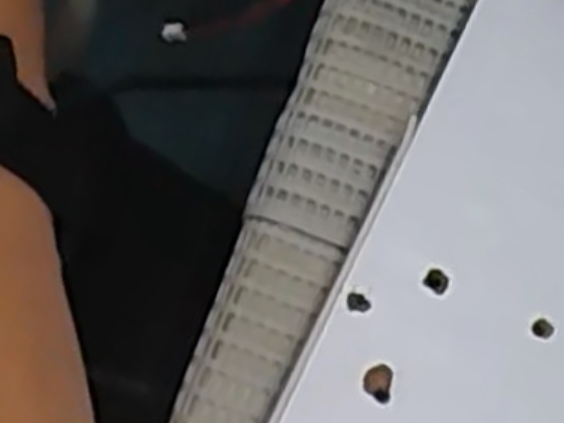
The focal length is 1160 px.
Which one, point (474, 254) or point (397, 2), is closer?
point (474, 254)

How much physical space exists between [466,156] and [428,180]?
0.038 ft

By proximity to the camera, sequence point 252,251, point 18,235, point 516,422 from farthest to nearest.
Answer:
point 252,251 → point 516,422 → point 18,235

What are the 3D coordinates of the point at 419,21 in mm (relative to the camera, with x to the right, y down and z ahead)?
(40, -55, 336)

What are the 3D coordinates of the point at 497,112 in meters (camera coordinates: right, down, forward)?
(0.056, -0.026, 0.305)

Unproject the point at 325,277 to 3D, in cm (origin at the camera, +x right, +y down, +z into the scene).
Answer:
(1.2, 1.8, 32.2)

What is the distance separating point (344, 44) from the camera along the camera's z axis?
0.335 meters

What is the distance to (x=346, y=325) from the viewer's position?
0.964 ft

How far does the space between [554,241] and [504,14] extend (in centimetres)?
6.2

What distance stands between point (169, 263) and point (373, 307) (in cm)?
29.8

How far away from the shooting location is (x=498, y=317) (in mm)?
297

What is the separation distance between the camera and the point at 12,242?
0.753ft

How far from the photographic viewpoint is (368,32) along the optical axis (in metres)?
0.335

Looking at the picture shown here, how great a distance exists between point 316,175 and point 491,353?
0.069 m

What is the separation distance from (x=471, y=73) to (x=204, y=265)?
0.961 ft

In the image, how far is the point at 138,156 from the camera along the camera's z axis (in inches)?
22.44

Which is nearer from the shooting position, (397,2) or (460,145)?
(460,145)

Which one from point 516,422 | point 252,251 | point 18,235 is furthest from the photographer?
point 252,251

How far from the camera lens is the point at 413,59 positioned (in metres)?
0.335

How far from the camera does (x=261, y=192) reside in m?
0.328

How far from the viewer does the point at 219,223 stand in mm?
575

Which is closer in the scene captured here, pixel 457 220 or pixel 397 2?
pixel 457 220
